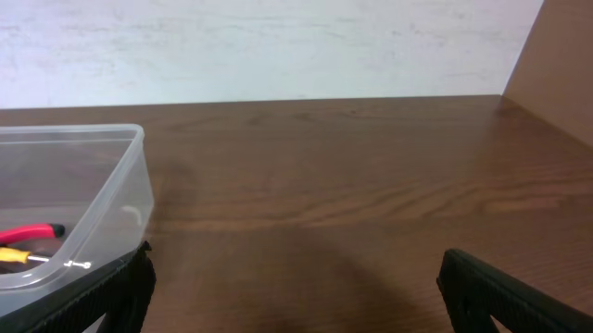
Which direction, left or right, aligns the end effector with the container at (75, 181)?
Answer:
Left!
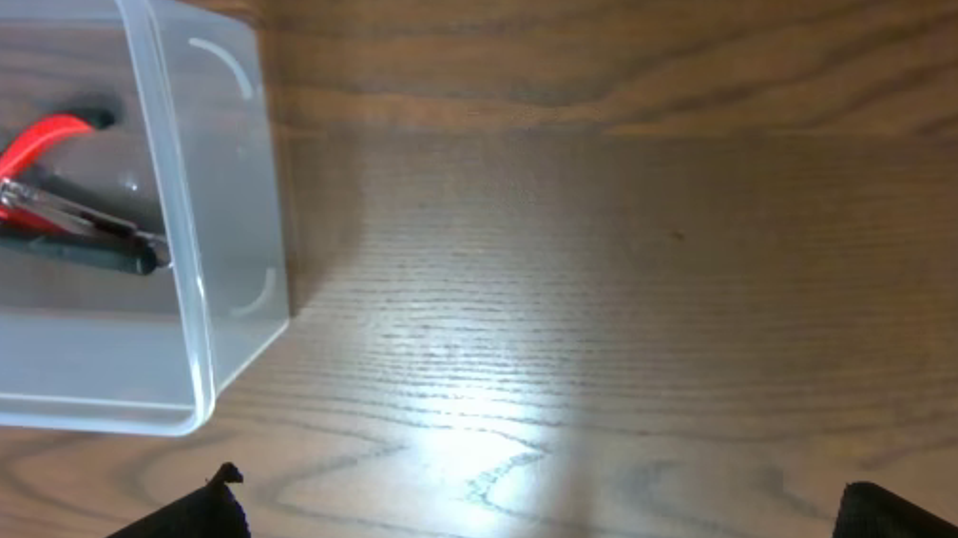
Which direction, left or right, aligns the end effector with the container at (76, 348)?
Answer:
Left!
